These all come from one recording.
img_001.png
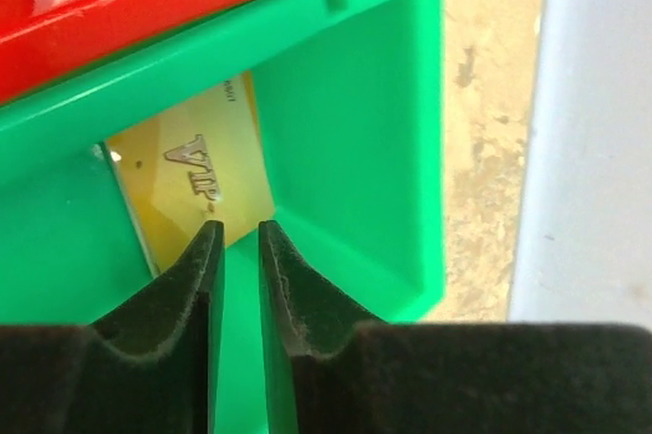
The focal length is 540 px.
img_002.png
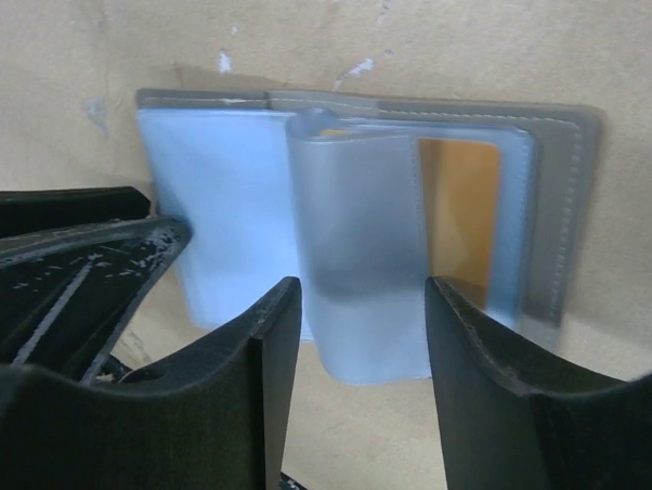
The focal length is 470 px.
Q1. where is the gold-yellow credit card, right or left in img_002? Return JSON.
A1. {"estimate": "right"}

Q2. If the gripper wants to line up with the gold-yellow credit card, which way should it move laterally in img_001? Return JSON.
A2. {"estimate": "left"}

